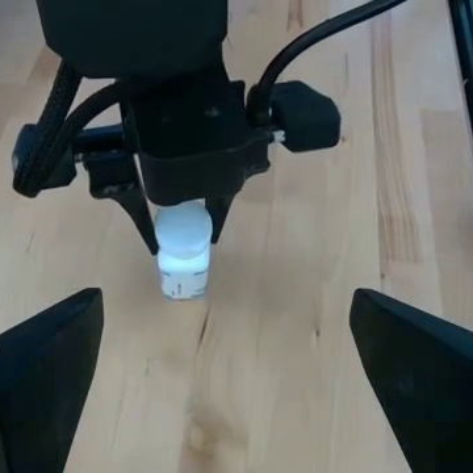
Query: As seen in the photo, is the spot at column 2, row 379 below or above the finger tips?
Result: Below
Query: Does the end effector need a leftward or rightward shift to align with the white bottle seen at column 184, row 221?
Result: Left
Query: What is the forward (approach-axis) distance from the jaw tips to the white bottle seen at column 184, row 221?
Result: 17.4 cm
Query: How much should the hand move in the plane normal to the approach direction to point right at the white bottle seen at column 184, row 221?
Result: Left by 1.2 cm and down by 3.0 cm
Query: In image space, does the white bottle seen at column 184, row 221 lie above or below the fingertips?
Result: Above
